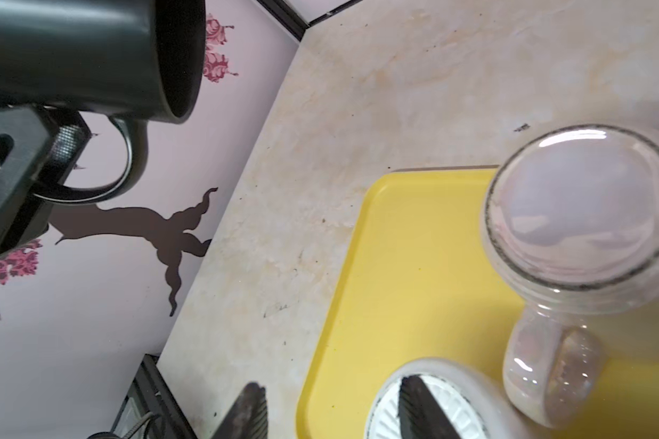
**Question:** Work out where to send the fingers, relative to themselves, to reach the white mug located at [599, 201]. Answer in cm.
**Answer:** Right: 11.2 centimeters, then up: 1.9 centimeters, then forward: 6.6 centimeters

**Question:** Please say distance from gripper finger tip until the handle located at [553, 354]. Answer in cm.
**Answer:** 11.5 centimeters

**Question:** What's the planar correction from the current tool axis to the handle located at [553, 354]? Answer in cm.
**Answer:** Right: 9.8 centimeters, then down: 4.0 centimeters

